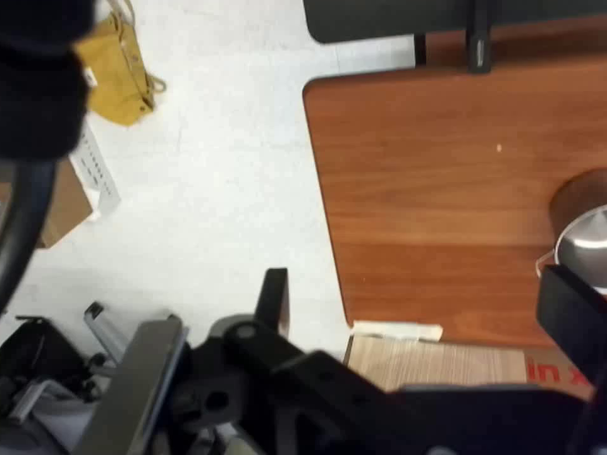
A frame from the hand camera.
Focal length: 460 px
Input: Judging from the image, how far is the spot at pixel x=232, y=131 from the spot at pixel x=427, y=349?
A. 3ft B. 2ft C. 10ft D. 6ft
Output: A
Input: Is the spot at pixel x=190, y=198 nearer to the camera than the spot at pixel x=427, y=349, or the other way round?
A. the spot at pixel x=427, y=349 B. the spot at pixel x=190, y=198
Output: A
Input: How far does the spot at pixel x=263, y=163 lie from the point of view of this shot?
A. 3ft B. 5ft
Output: B
Input: How far from the spot at pixel x=263, y=163 is the spot at pixel x=97, y=200?
A. 1ft B. 2ft
Output: B
Input: Please tell me the depth of the spot at pixel x=232, y=131 as seen from the camera.
A. 5ft B. 10ft
Output: A
Input: The spot at pixel x=464, y=220 and the spot at pixel x=97, y=200: which of them is farther from the lens?
A. the spot at pixel x=464, y=220 B. the spot at pixel x=97, y=200
Output: B
